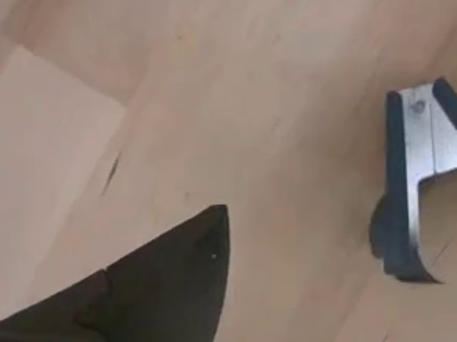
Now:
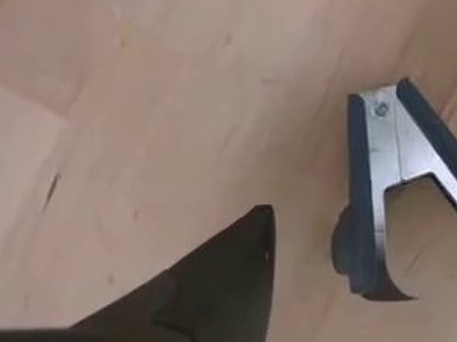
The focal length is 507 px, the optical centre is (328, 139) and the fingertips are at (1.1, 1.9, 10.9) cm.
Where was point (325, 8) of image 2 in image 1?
[368, 9]
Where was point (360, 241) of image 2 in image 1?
[395, 228]
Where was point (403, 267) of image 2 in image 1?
[433, 254]
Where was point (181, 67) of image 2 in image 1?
[233, 62]
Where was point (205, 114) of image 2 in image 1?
[252, 106]
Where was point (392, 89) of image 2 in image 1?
[428, 88]
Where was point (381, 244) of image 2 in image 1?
[414, 231]
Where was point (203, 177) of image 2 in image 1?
[248, 164]
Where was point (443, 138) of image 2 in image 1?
out of view
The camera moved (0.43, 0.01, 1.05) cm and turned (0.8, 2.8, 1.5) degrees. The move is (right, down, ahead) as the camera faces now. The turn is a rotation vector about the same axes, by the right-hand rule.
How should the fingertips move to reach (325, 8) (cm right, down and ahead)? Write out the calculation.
Match in image 1: (368, 9)
Lens distortion: small
Corrected for the turn = (368, 9) rotated by (-0.8, -2.8, -1.5) degrees = (340, 16)
Shift in x = 340 − 325 = 15 px
Pixels from centre = 340 − 328 = 12 px
Depth = (focal length × move right − pixels from centre × move ahead) / shift = (507 × 0.43 − 12 × 1.05) / 15 = (218.01 − 12.6) / 15 = 205.41 / 15 = 13.7 cm
Right of the camera = (x − centre x) × depth / focal length = (325 − 328) × 13.7 / 507 = -0.1 cm
Down from the camera = (y − centre y) × depth / focal length = (8 − 139) × 13.7 / 507 = -3.5 cm
From the fingertips = (right, down, depth) − fingertips = (-0.1, -3.5, 13.7) − (1.1, 1.9, 10.9) = (-1.2, -5.4, 2.8) cm
Between the fingers? no
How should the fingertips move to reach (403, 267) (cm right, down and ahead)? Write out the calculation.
Match in image 1: (433, 254)
Lens distortion: small
Corrected for the turn = (433, 254) rotated by (-0.8, -2.8, -1.5) degrees = (411, 258)
Shift in y = 258 − 267 = -9 px, too small to triangulate
Estimated depth ≈ 14.9 cm
Right of the camera = (x − centre x) × depth / focal length = (403 − 328) × 14.9 / 507 = 2.2 cm
Down from the camera = (y − centre y) × depth / focal length = (267 − 139) × 14.9 / 507 = 3.8 cm
From the fingertips = (right, down, depth) − fingertips = (2.2, 3.8, 14.9) − (1.1, 1.9, 10.9) = (1.1, 1.9, 4.0) cm
Between the fingers? no
